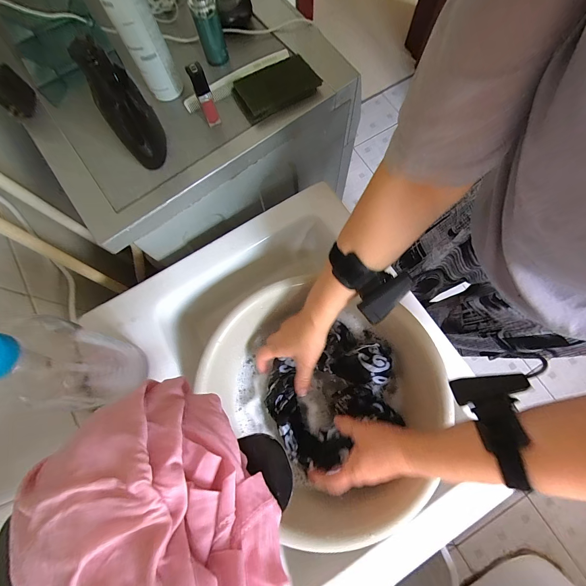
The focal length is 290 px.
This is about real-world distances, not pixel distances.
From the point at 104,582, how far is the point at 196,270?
0.373 m

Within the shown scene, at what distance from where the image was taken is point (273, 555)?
146 millimetres

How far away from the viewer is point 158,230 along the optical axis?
1.400ft

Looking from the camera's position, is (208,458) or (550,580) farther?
(550,580)

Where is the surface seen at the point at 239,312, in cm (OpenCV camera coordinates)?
(-7.5, 2.7, 41.3)

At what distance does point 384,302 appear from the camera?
0.338m

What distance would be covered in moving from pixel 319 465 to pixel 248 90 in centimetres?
53.5

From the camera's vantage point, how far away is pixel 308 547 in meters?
0.340

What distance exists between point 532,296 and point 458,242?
0.141m

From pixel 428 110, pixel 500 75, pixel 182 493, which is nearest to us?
pixel 182 493

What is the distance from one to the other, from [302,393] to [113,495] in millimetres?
303

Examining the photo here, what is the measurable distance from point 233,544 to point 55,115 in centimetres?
58.5

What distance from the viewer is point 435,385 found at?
39.1 centimetres

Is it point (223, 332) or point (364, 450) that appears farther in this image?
point (223, 332)

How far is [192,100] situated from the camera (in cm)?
42.0

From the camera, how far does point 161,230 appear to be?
43.1 cm

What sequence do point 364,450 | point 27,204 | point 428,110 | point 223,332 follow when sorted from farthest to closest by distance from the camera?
1. point 27,204
2. point 223,332
3. point 364,450
4. point 428,110

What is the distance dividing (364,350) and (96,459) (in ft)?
1.197

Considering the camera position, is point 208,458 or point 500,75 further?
point 500,75

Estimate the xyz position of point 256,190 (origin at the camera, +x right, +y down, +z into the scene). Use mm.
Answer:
(-62, -173, 497)

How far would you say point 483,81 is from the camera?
0.184m

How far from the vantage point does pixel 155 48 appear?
1.226 ft

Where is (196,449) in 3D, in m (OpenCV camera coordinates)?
(-0.053, 0.086, 0.161)
